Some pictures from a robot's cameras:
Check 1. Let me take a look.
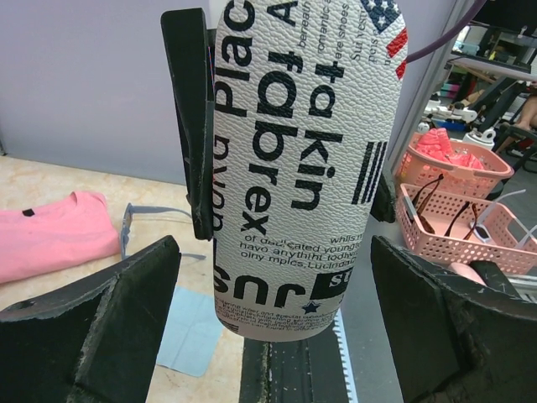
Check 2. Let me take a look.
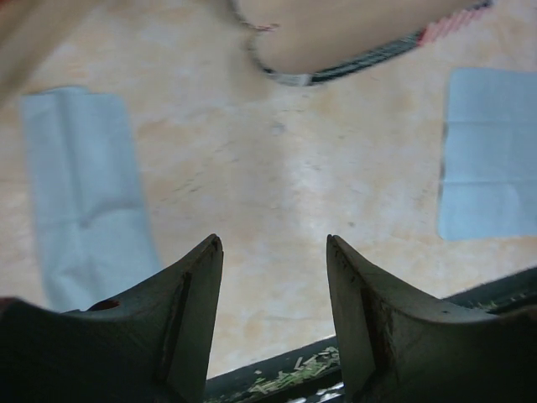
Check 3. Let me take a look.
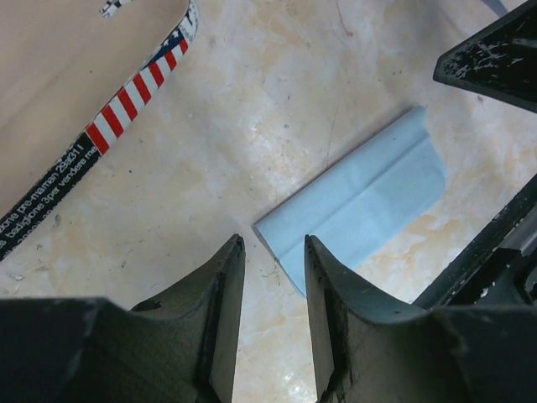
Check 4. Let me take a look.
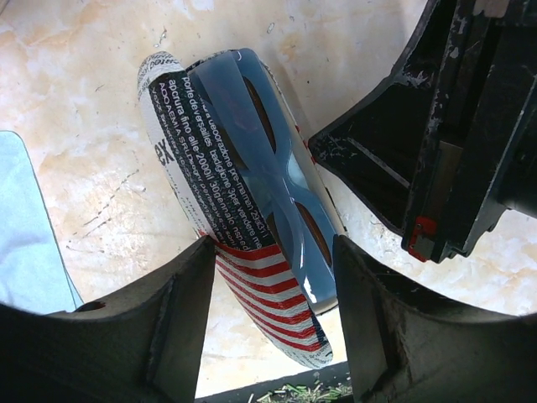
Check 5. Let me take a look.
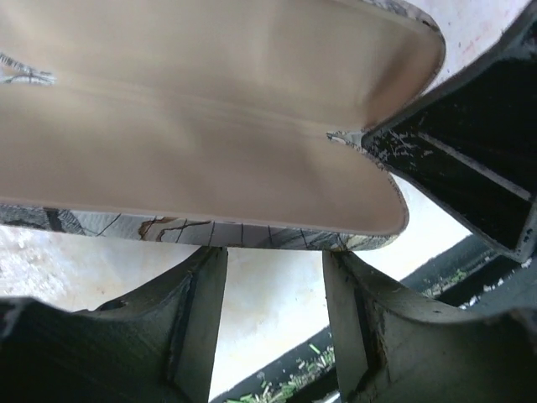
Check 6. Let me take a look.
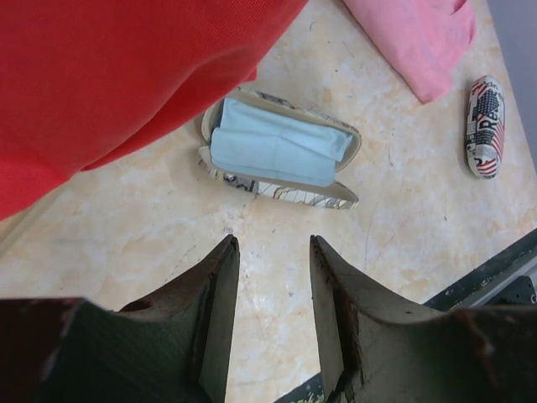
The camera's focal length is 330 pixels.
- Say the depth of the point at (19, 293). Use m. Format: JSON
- {"estimate_m": 0.225}
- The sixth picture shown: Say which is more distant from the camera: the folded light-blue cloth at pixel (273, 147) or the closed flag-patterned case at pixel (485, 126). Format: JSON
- {"estimate": "closed flag-patterned case"}
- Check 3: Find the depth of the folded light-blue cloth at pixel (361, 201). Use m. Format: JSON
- {"estimate_m": 0.215}
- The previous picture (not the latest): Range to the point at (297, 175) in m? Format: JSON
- {"estimate_m": 0.125}
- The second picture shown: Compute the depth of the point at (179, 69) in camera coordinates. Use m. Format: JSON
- {"estimate_m": 0.200}
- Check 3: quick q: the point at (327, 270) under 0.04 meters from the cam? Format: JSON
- {"estimate": false}
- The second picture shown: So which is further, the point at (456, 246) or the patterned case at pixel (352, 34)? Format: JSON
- {"estimate": "point at (456, 246)"}
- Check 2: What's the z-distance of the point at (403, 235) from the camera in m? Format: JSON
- {"estimate_m": 0.259}
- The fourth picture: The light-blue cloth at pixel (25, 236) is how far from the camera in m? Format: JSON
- {"estimate_m": 0.199}
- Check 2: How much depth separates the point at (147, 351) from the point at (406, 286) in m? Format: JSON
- {"estimate_m": 0.026}
